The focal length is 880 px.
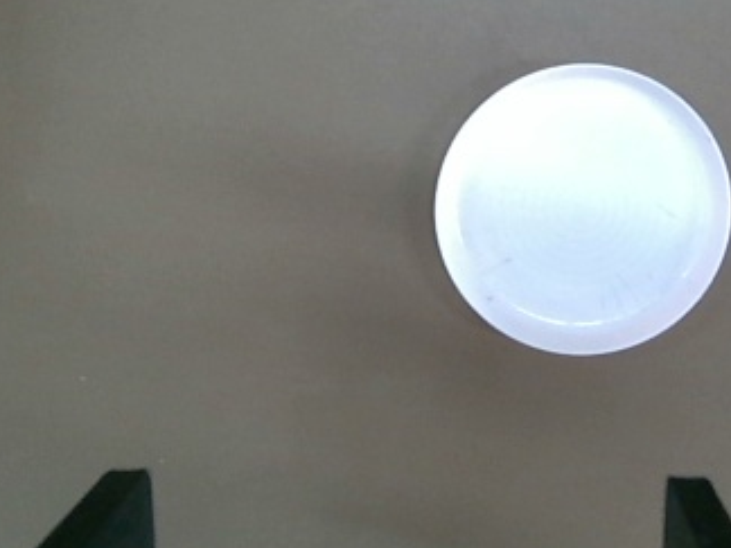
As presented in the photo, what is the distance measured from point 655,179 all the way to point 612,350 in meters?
0.114

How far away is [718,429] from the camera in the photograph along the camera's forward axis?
57.3 centimetres

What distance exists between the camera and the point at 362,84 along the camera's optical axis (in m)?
0.552

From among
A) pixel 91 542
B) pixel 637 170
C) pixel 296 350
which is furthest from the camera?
pixel 296 350

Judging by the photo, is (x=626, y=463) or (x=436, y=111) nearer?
(x=436, y=111)

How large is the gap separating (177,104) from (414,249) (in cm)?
17.9

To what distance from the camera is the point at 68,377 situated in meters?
0.635

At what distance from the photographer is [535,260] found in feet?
1.833

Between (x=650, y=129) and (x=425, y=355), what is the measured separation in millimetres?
209

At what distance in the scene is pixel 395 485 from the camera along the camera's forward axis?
619 mm

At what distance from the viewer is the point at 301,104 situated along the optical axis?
1.841ft

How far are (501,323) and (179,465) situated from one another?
0.247m

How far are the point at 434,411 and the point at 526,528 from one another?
0.106 metres

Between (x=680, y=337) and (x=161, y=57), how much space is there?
38.3 centimetres

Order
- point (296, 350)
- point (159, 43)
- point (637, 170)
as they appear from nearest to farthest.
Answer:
point (637, 170) → point (159, 43) → point (296, 350)

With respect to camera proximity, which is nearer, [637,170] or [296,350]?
[637,170]

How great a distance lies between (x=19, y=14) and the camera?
1.886 feet

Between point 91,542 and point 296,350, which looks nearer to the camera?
point 91,542

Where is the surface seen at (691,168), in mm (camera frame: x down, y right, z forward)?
(-65, 203, 522)

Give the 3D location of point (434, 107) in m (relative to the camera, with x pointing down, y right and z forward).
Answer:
(-0.106, 0.044, 0.548)

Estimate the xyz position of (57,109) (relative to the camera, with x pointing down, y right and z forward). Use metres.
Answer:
(-0.108, -0.199, 0.587)

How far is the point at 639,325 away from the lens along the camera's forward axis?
1.821ft

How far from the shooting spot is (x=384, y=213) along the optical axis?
0.571 meters
